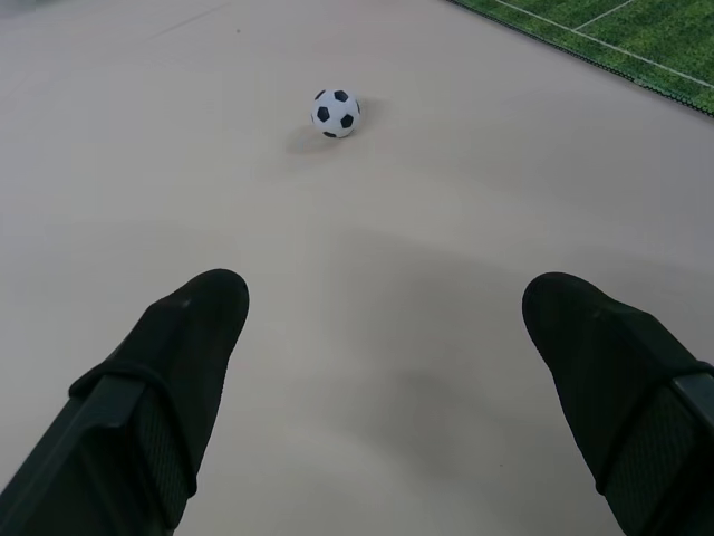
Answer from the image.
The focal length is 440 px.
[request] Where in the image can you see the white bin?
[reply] I don't see any white bin in this image.
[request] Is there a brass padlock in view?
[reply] no
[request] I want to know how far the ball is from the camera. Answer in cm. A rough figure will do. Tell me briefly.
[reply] The depth of the ball is 22 centimetres.
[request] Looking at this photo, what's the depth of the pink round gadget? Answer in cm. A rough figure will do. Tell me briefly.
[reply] I can't tell, because I don't see any pink round gadget.
